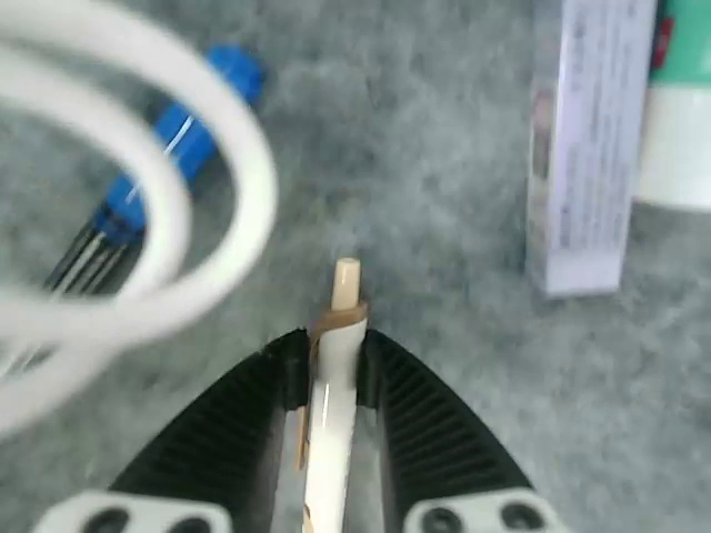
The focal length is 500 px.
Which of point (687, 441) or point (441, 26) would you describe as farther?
point (687, 441)

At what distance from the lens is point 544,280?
10.6 cm

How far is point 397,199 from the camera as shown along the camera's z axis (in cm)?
11.2

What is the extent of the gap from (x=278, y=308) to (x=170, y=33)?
64mm

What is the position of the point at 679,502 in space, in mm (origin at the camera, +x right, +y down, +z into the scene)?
(95, 71, 151)

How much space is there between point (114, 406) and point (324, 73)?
0.104 meters

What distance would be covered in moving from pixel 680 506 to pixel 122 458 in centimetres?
16.7

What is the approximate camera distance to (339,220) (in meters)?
0.115

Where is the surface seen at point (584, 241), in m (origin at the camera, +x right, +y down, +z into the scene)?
(0.045, -0.005, 0.102)

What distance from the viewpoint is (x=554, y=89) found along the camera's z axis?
0.307ft

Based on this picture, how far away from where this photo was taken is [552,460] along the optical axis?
5.64 inches

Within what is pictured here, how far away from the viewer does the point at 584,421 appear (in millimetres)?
138

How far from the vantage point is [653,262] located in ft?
0.389

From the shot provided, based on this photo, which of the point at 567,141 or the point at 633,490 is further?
the point at 633,490

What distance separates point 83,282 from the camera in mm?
121

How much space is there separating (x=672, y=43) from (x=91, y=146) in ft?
0.390

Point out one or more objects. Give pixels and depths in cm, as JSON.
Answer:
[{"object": "pale rectangular box", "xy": [586, 144], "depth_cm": 9.5}, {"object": "white-and-green glue stick", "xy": [678, 111], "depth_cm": 9.5}, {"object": "cream pencil", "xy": [344, 287], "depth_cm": 11.9}]
